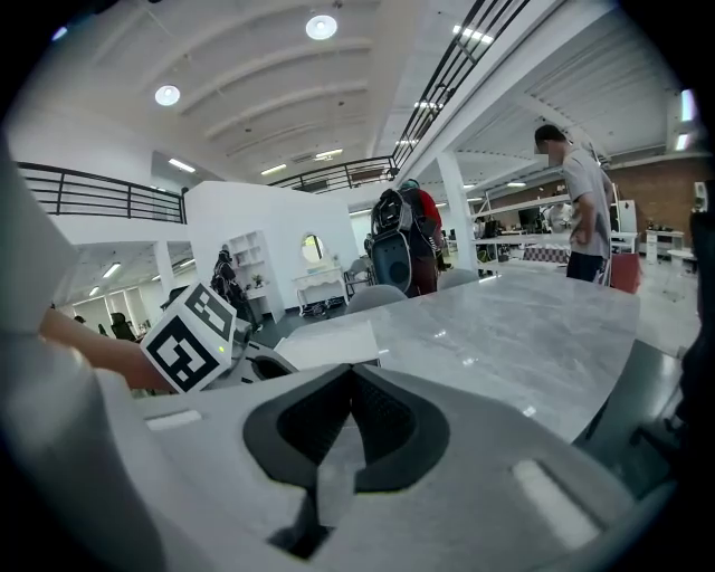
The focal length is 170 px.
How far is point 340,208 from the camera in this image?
3.275 metres

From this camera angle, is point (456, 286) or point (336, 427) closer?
point (336, 427)

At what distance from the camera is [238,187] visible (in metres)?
3.028

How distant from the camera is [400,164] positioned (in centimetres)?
443.5

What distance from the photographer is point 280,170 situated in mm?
5520

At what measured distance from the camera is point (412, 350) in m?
0.385

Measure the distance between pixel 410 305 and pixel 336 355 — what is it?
439 millimetres

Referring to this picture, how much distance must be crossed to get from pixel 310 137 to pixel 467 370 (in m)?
7.596

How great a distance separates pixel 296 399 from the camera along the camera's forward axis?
0.198 ft

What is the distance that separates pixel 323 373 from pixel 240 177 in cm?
825.2

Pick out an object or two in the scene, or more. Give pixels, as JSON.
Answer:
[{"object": "worktop", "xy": [514, 324]}]

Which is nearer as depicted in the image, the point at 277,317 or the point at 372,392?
the point at 372,392

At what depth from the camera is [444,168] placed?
2.385m

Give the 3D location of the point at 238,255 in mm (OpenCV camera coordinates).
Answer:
(-2546, -628, 3240)

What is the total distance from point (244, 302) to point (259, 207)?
2.013 metres

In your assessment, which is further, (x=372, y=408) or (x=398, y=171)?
(x=398, y=171)

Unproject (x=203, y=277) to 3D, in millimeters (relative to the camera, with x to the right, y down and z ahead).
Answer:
(-3696, -155, 3316)

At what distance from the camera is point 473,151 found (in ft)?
8.537
